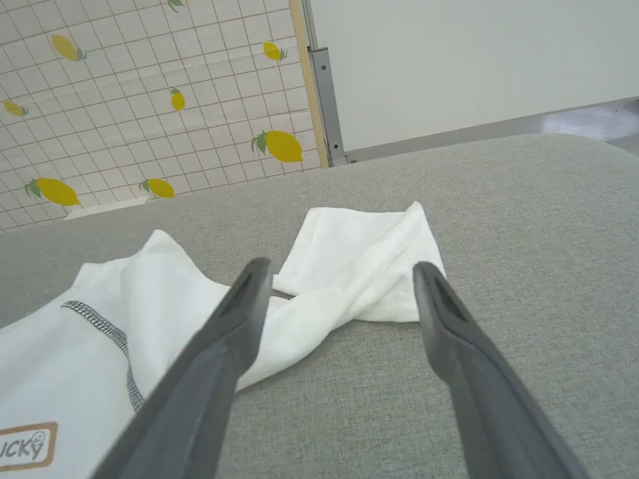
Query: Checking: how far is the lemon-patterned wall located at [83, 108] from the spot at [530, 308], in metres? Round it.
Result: Approx. 0.93m
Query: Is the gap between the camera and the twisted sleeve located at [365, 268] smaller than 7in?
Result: Nope
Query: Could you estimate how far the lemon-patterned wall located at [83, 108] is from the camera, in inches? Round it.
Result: Approx. 31in
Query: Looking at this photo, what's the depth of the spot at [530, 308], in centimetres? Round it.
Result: Approx. 21cm
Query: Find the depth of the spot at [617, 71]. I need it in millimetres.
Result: Approx. 982mm
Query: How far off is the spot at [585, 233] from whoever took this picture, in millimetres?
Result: Approx. 256mm
